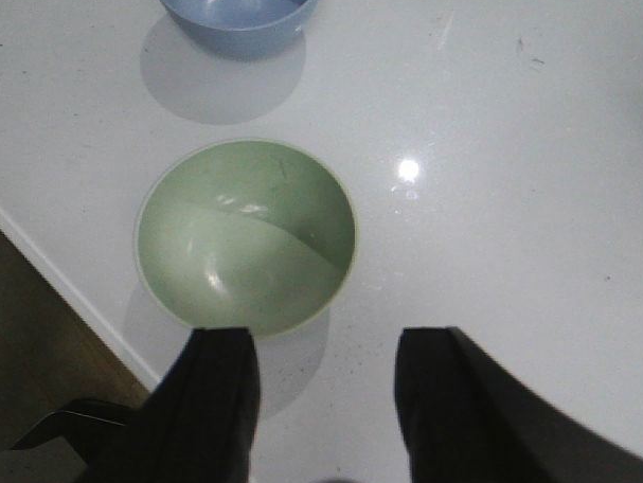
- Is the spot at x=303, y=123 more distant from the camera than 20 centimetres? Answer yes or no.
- yes
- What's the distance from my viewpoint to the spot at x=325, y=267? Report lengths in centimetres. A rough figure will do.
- 34 centimetres
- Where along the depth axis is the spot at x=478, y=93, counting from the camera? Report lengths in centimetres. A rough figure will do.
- 43 centimetres
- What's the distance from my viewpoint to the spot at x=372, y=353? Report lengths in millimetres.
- 345 millimetres
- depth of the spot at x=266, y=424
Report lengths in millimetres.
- 327 millimetres
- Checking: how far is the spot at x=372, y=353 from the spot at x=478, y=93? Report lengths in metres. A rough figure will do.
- 0.23 metres
